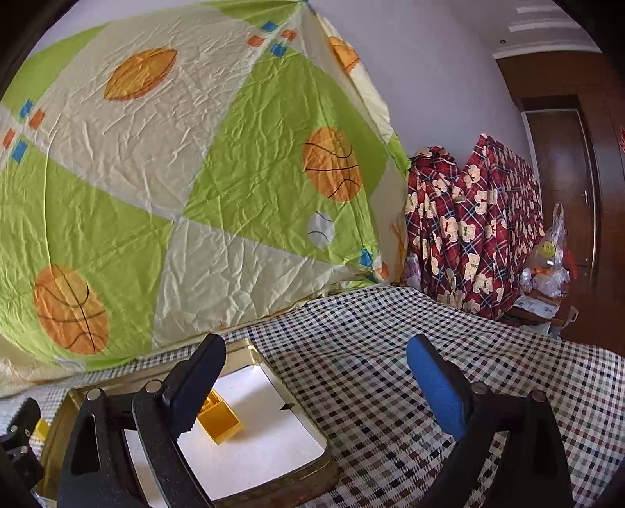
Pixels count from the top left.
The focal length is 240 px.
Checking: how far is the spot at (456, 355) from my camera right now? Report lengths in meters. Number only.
0.238
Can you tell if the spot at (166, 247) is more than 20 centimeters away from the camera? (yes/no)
Yes
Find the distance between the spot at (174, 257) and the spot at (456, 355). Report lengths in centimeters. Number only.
40.9
